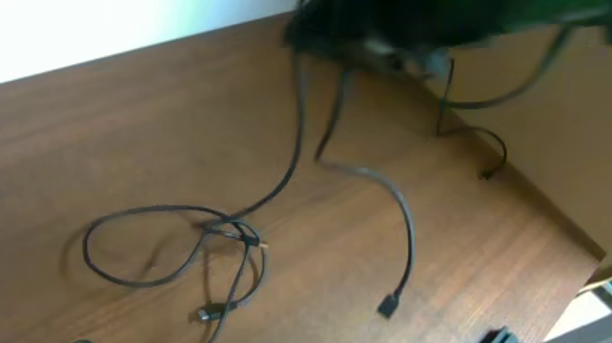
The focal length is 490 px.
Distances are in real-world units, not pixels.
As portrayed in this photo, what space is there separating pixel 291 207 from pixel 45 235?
0.344 m

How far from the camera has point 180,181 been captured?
72.1cm

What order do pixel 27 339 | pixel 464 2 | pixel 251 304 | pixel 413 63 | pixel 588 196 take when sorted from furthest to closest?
pixel 588 196, pixel 251 304, pixel 27 339, pixel 413 63, pixel 464 2

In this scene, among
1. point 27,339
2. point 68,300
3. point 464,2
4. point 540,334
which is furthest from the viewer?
point 540,334

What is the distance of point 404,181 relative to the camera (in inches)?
34.54

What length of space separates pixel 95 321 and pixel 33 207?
0.586ft

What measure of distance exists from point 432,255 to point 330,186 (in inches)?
7.90

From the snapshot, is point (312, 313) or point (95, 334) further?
point (312, 313)

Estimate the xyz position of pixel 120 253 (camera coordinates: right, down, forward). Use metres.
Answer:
(-0.240, 0.107, 0.620)

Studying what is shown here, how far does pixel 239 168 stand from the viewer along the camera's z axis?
2.540 ft

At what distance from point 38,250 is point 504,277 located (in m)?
0.705

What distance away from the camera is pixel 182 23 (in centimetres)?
90.2

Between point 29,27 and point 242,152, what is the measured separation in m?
0.355

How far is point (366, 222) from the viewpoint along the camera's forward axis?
790mm

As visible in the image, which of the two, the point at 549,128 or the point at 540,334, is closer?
the point at 540,334

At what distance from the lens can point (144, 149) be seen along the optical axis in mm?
737

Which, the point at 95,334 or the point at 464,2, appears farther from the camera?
the point at 95,334

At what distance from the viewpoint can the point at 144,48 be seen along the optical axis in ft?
2.876

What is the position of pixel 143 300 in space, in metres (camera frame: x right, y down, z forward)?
(-0.202, 0.160, 0.591)

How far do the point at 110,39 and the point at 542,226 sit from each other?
847 mm

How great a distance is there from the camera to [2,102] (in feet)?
2.317

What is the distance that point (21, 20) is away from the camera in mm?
683

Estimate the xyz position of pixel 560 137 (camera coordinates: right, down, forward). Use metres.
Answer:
(0.476, -0.064, 0.923)
